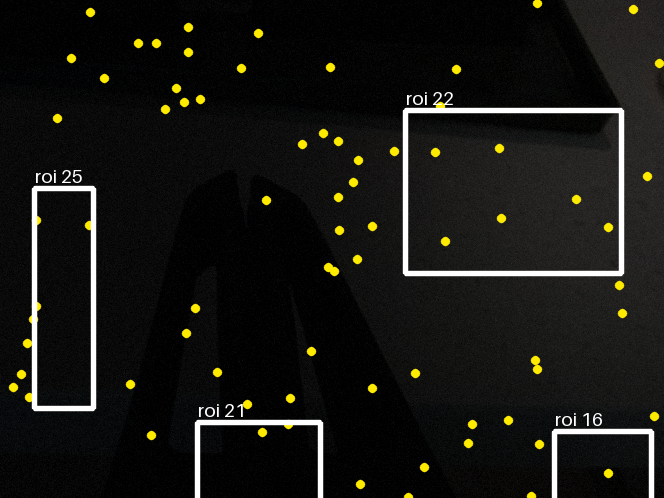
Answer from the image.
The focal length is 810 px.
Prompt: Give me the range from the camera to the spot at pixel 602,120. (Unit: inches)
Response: Roughly 17.5 inches.

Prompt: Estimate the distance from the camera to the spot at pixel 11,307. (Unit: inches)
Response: Roughly 11.8 inches.

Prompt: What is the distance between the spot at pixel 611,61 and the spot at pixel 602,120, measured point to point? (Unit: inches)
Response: Roughly 3.4 inches.

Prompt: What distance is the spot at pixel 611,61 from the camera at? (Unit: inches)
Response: Roughly 20.1 inches.

